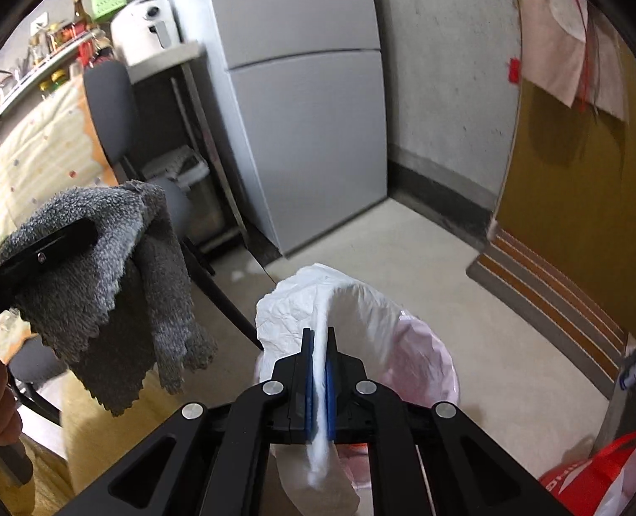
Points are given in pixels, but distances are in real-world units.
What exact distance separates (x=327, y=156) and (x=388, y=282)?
1.373 ft

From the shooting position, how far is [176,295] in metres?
0.140

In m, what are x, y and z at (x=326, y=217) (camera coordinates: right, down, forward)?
(0.029, -0.139, 0.878)

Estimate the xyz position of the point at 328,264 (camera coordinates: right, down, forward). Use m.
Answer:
(0.034, 0.021, 0.826)

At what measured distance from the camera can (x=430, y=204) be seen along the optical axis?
0.937 m

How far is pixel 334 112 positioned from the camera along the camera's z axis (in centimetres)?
66.2

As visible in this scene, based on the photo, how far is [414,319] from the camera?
34.3 cm

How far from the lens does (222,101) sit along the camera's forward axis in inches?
22.76

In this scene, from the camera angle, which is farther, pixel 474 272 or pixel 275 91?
pixel 474 272

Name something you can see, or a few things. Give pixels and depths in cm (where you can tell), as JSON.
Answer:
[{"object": "striped mat", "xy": [551, 289]}, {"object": "pale pink bag", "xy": [429, 356], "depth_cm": 33.2}, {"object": "grey fridge", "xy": [303, 126], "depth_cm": 63.5}, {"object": "red bag", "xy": [597, 481]}, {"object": "crumpled white paper tissue", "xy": [312, 297], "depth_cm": 13.2}]

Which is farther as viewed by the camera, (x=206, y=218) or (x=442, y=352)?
(x=206, y=218)

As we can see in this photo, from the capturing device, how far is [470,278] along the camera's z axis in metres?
0.702

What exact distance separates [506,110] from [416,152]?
1.352 ft

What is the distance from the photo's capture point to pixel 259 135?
0.579 m

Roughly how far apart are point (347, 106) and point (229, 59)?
1.230 ft

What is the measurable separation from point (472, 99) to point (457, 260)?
52.3cm

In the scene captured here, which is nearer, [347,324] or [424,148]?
[347,324]

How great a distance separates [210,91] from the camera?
0.585 m
